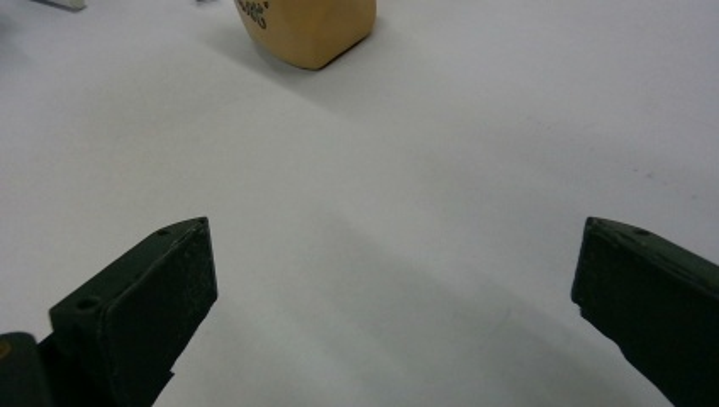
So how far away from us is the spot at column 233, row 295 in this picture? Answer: 142 mm
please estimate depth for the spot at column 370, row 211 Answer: 153 mm
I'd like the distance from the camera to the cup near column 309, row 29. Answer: 183 mm
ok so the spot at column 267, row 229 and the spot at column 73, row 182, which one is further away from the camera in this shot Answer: The spot at column 73, row 182
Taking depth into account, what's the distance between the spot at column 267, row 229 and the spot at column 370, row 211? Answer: 44 mm
